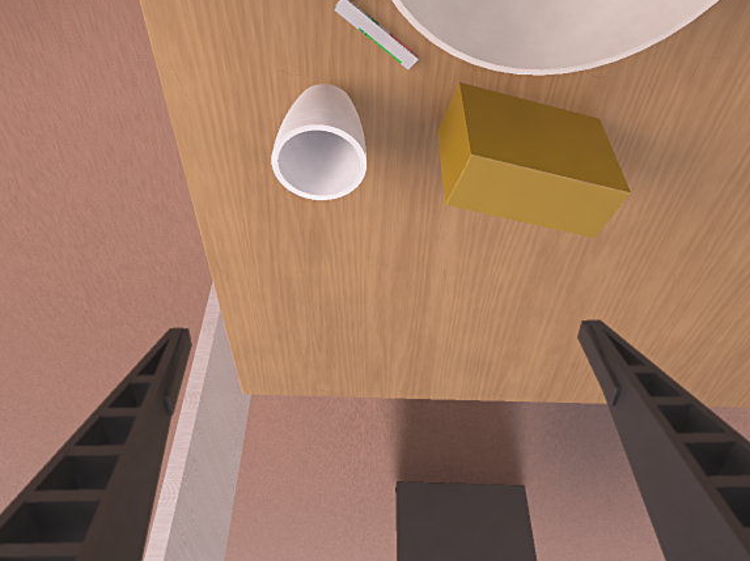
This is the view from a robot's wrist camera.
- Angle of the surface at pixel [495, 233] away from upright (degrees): 90
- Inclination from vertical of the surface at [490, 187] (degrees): 90
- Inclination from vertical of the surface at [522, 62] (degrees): 4
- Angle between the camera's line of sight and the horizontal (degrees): 41
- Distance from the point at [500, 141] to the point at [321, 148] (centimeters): 13
